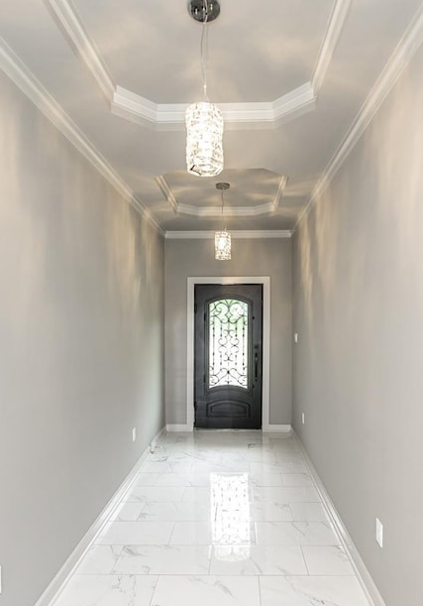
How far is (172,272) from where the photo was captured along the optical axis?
6480 mm

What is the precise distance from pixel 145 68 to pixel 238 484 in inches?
131

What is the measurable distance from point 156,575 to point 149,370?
9.19 ft

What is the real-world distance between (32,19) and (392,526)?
8.46 feet

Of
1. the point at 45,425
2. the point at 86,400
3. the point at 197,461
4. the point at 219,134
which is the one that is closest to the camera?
the point at 219,134

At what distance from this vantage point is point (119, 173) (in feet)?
12.8

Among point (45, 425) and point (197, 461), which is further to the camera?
point (197, 461)

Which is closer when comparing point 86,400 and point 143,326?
point 86,400

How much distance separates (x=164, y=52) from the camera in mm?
2423

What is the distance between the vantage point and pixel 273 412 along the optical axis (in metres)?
6.36

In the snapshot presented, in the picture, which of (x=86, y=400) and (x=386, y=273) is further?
(x=86, y=400)

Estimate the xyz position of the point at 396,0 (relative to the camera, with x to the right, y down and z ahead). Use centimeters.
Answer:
(67, -109, 189)

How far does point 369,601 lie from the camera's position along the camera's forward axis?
2394 mm

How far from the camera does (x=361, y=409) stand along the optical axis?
2783 mm

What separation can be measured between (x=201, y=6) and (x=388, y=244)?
1.28 m

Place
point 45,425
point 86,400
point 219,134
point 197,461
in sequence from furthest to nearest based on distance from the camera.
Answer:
point 197,461 > point 86,400 > point 45,425 > point 219,134

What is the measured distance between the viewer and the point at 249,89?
2774mm

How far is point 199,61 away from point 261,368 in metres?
4.43

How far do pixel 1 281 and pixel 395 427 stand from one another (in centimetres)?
182

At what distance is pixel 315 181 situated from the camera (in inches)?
163

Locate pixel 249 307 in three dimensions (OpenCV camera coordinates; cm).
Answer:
(49, 8, 646)

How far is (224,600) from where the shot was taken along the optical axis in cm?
244

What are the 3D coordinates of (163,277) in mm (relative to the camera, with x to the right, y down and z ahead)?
(-605, -312, 6433)
